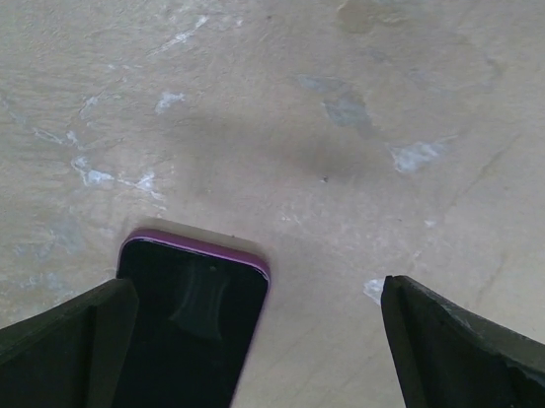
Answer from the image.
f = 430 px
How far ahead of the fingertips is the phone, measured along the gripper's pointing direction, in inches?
1.1 inches
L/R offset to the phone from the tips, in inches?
1.2 inches left
